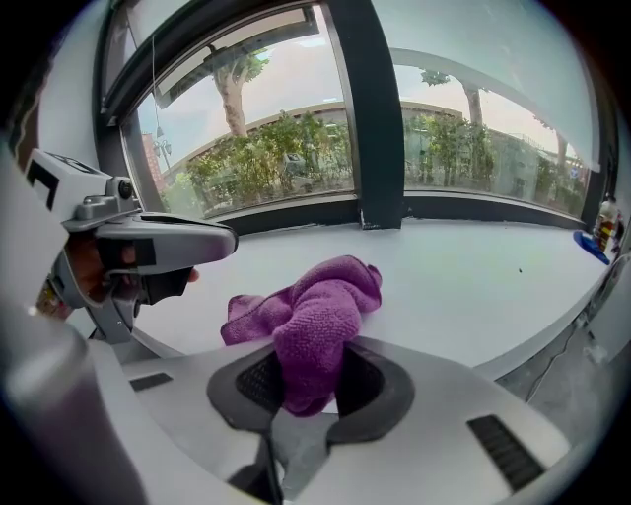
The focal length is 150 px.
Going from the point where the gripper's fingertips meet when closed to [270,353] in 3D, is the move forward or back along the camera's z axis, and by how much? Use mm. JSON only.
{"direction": "back", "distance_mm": 36}

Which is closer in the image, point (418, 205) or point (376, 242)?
point (376, 242)

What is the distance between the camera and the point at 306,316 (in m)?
0.08

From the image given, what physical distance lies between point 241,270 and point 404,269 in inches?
10.12

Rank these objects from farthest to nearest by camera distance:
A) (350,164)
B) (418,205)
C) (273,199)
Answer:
1. (273,199)
2. (350,164)
3. (418,205)

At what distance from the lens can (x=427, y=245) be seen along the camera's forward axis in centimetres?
21.3

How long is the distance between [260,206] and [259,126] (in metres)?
0.22

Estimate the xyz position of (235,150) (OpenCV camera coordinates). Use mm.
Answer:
(-226, -299, 335)

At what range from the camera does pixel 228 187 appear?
395mm

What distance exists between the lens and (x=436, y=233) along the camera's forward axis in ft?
0.78

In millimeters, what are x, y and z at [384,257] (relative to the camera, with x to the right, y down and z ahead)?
(100, 1, 208)

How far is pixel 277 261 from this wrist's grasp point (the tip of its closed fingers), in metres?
0.16

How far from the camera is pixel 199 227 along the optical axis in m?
0.10

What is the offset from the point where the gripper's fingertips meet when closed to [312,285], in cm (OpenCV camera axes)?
(0.4, -3.2, 0.3)

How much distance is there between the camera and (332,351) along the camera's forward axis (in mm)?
69

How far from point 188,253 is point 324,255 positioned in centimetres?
18.2

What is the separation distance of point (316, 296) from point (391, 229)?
24.1cm

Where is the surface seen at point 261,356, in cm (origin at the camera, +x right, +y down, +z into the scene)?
(-2.8, 5.1, 6.6)

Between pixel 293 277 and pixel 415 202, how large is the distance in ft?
0.98

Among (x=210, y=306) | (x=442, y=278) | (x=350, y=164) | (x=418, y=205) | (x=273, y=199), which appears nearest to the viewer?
(x=442, y=278)

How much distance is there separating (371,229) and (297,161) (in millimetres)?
255

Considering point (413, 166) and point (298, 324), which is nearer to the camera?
point (298, 324)

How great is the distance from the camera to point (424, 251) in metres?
0.20

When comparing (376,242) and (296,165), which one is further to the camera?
(296,165)

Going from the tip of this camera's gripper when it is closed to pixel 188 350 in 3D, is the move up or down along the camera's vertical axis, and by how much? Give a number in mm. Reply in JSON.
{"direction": "down", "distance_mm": 60}

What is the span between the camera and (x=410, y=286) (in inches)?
6.19

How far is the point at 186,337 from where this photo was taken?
0.470ft
